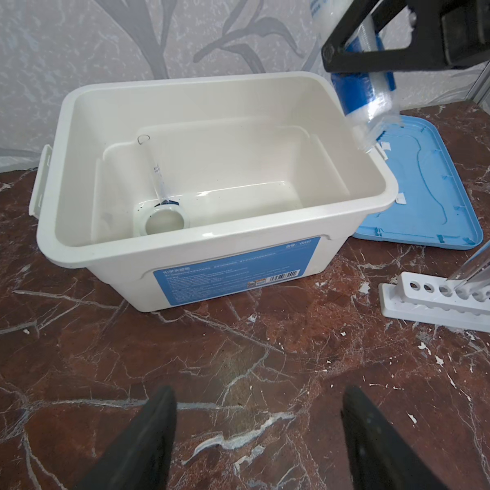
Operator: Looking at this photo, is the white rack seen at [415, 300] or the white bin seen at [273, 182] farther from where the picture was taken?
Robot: the white bin
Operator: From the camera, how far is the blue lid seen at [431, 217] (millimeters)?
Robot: around 489 millimeters
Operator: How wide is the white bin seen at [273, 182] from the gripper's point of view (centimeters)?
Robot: around 35.3 centimeters
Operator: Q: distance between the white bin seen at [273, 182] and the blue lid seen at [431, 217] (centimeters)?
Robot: around 28.6 centimeters
